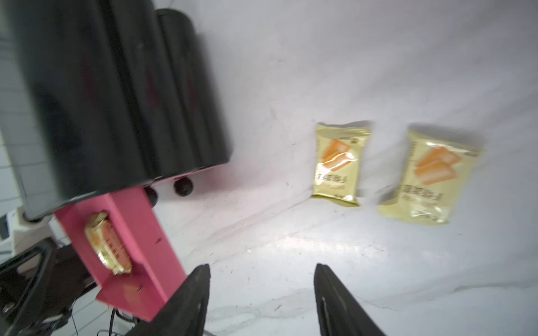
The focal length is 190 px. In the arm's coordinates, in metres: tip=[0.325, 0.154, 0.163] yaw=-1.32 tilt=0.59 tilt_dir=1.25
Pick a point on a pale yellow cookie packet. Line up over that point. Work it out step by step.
Pale yellow cookie packet: at (441, 161)
Where the gripper would land: (324, 199)
Gap right in the picture ≈ 0.093 m
Gap up in the picture ≈ 0.047 m
Picture right, in the arm's axes = (cos(yaw), sin(yaw)) = (cos(-1.32), sin(-1.32)) = (0.248, -0.969)
Picture up, in the arm's axes = (-sin(yaw), cos(yaw)) = (0.969, 0.248)
Move = gap right * picture right + gap up * picture up = 0.093 * (0.248, -0.969) + 0.047 * (0.969, 0.248) = (0.069, -0.078) m
New position = tip + move = (0.325, 0.154) + (0.069, -0.078) = (0.394, 0.076) m
Length of the move = sqrt(0.069^2 + (-0.078)^2) = 0.104 m
Lined up before moving (within 0.02 m)? 0.104 >= 0.02, so no
